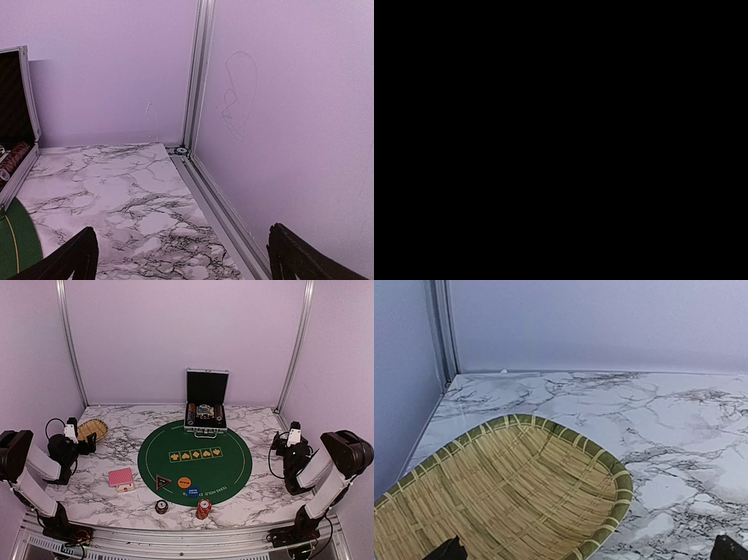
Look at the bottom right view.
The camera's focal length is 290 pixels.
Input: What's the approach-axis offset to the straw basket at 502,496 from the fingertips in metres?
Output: 0.126m
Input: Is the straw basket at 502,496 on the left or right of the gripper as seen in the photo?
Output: Left
